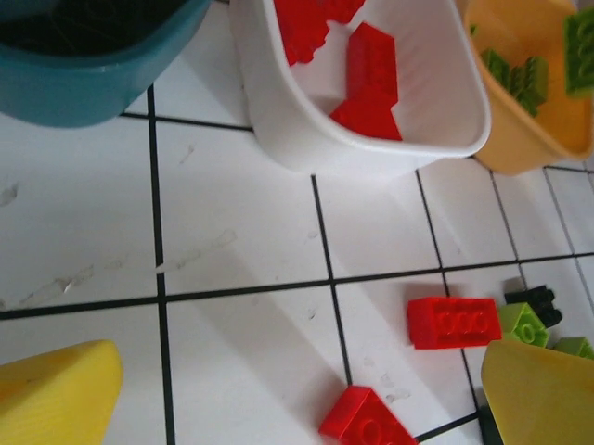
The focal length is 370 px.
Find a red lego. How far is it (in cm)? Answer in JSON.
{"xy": [442, 324], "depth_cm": 22.9}
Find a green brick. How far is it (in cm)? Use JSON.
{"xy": [522, 326], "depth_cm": 26.3}
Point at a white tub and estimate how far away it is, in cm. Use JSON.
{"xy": [442, 115], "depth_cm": 26.9}
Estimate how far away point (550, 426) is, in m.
0.071
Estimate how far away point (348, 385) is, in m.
0.210
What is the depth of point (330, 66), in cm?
27.9
